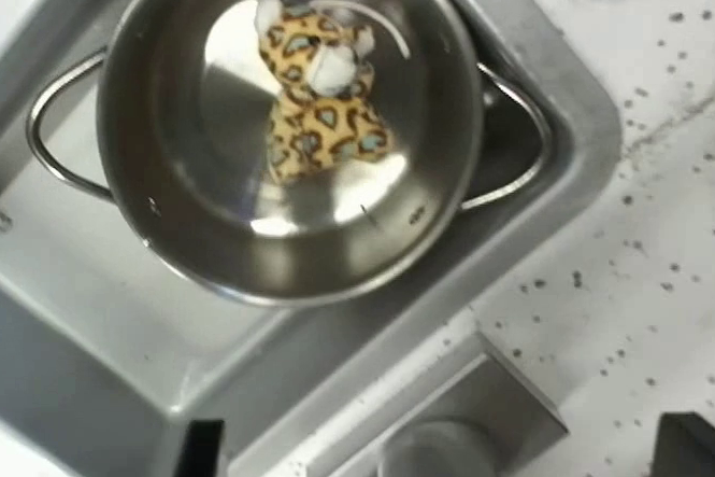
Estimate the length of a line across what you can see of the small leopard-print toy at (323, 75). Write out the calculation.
Physical size ≈ 5.7 cm
Edge pixels: (318, 10), (331, 168)
Size in pixels = √((331 − 318)² + (168 − 10)²) = 159 px
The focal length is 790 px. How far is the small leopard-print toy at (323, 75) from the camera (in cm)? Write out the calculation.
Depth = focal length × physical size ÷ size in pixels = 790 × 5.7 ÷ 159 = 28.3 cm
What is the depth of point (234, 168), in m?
0.312
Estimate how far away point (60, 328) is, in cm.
36.2
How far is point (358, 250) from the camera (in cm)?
30.3
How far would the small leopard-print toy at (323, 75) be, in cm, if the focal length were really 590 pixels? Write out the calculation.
Depth = focal length × physical size ÷ size in pixels = 590 × 5.7 ÷ 159 = 21.2 cm
